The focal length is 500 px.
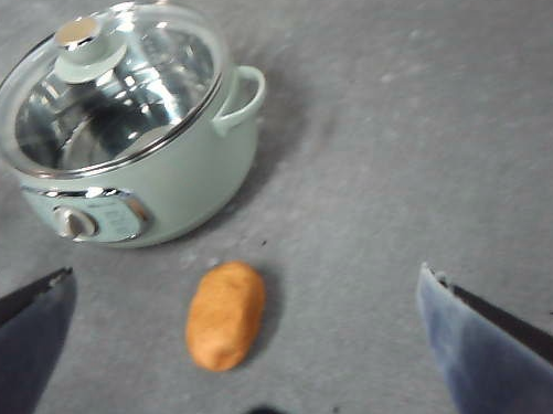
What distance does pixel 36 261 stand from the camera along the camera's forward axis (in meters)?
0.53

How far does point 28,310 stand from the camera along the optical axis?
0.332 ft

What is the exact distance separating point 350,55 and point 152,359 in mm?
416

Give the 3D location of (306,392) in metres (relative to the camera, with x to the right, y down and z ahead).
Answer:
(0.023, 0.147, 0.404)

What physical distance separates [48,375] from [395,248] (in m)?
0.38

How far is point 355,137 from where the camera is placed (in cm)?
54.0

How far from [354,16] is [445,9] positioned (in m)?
0.11

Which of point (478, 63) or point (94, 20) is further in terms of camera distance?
point (478, 63)

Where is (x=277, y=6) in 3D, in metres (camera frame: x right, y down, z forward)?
(0.002, -0.289, 0.704)

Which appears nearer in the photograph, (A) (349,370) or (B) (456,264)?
(A) (349,370)

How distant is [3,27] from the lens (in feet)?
2.72

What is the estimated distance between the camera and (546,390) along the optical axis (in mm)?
91

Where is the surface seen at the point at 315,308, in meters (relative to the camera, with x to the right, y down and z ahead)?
(0.034, 0.089, 0.441)

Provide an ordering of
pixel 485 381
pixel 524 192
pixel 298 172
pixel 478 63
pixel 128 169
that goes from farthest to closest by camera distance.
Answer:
pixel 478 63 > pixel 298 172 > pixel 524 192 > pixel 128 169 > pixel 485 381

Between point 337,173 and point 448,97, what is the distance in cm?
15.2

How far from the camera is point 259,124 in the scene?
1.900 ft

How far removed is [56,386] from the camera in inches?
17.61

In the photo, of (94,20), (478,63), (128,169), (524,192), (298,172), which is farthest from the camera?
(478,63)

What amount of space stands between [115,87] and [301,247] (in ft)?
0.89

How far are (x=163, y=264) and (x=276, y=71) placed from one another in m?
0.29

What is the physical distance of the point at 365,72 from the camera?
0.59m

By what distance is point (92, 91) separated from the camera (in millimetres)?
539

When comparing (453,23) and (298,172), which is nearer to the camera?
(298,172)
